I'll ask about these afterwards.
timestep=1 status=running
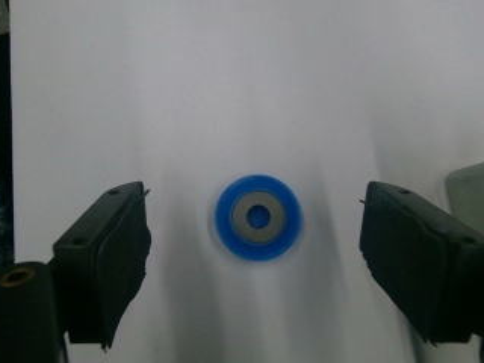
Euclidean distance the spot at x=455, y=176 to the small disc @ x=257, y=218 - 2.8 inches
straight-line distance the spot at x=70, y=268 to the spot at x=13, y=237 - 5.9 inches
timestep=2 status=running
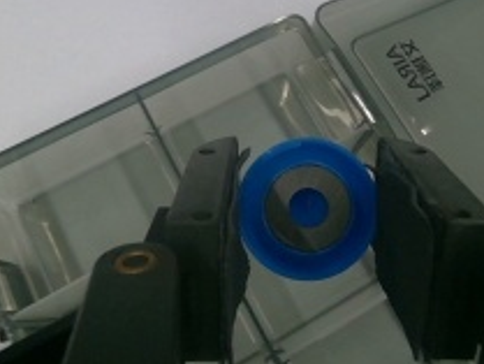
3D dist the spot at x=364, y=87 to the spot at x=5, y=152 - 4.9 inches
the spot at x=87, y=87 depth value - 8.4 inches
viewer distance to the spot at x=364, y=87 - 7.1 inches
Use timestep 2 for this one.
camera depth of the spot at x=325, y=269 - 3.6 inches
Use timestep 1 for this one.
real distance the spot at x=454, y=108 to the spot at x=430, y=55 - 0.9 inches
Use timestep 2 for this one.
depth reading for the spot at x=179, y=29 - 8.7 inches
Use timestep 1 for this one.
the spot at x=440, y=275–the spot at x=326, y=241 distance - 2.1 inches
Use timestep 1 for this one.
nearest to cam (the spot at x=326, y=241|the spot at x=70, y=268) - The spot at x=70, y=268
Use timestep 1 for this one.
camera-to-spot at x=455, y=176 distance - 4.6 inches
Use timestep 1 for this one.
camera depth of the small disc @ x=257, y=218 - 4.4 inches
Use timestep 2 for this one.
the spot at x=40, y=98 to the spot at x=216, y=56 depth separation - 1.5 inches
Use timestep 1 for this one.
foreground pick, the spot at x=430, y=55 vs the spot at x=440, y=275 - The spot at x=440, y=275
